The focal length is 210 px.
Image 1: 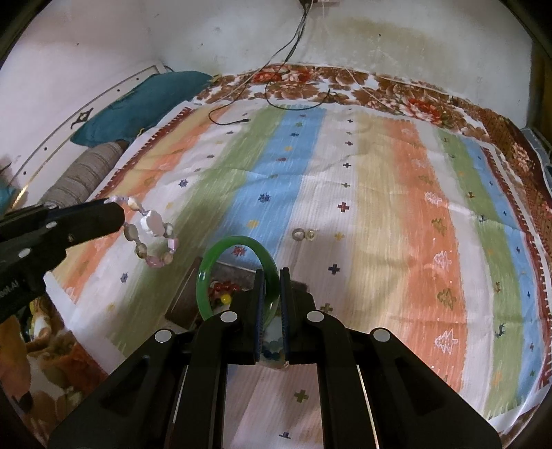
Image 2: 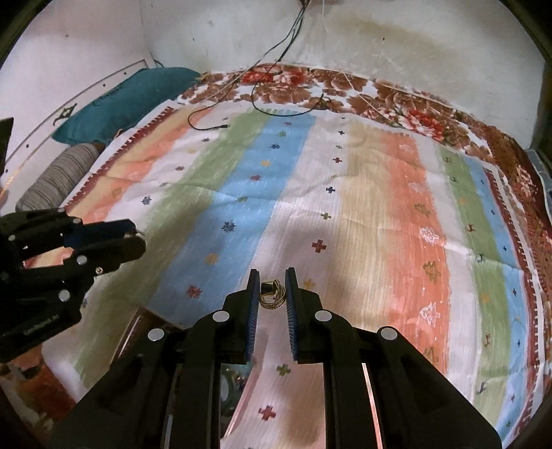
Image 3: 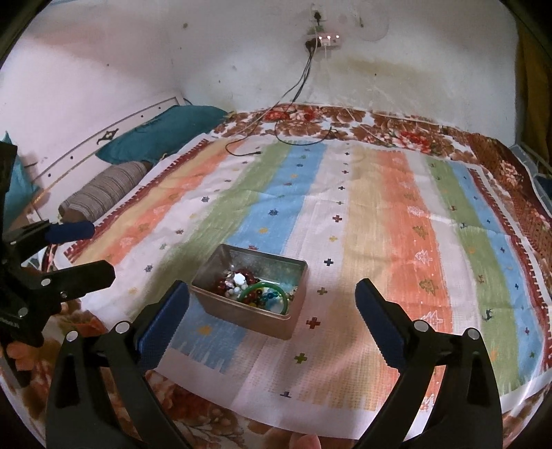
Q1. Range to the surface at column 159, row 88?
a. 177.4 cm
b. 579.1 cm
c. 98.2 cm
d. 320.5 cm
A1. c

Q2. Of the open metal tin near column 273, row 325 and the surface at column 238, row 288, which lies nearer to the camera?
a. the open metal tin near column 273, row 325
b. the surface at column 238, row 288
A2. a

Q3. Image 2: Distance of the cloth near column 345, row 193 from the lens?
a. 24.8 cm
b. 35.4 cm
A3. b

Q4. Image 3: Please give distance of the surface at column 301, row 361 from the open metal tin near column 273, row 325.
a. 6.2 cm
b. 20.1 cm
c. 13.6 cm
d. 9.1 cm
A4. a

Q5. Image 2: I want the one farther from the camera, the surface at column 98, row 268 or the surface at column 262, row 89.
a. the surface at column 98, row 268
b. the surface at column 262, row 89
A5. b

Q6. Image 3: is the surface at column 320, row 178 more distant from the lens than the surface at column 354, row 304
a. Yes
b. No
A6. a

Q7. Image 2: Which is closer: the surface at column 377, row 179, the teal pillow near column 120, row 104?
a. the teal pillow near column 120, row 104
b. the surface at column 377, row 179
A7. b

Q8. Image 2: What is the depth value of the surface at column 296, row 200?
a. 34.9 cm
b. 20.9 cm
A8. a

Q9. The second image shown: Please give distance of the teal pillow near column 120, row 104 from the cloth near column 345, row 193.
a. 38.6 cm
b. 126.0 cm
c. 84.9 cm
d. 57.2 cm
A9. c

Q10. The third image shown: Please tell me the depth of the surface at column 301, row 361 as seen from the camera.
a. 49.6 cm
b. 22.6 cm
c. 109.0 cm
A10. b

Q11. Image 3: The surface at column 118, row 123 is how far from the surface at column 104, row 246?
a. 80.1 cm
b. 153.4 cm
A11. a

